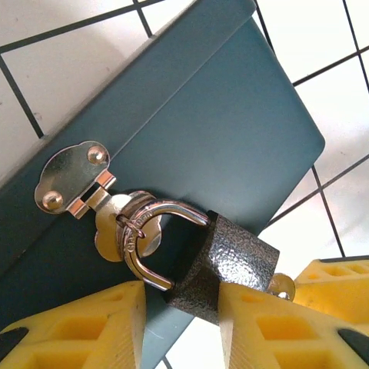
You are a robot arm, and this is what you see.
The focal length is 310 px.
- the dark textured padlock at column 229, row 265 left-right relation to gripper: right
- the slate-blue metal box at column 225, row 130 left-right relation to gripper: right
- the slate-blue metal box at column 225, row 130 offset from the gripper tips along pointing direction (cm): 3
